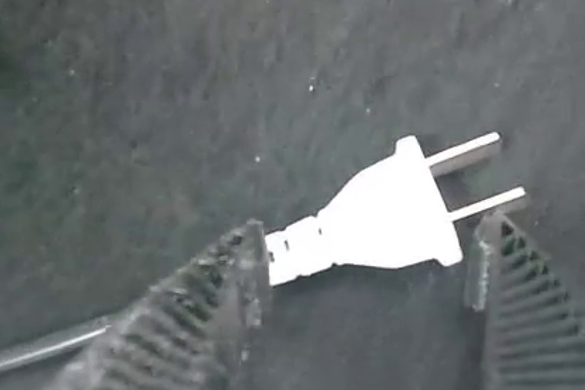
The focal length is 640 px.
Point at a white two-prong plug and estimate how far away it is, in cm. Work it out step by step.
Position in the image: (388, 214)
Endpoints: (388, 156), (400, 268)
Span in pixels = √((400 - 388)² + (268 - 156)²) = 113 px
Physical span ≈ 2.3 cm
Depth = focal length · physical span / span in pixels = 640 · 2.3 / 113 = 13.0 cm
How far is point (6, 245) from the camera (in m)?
0.130
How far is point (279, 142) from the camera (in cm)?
13.1
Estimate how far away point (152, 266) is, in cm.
13.3
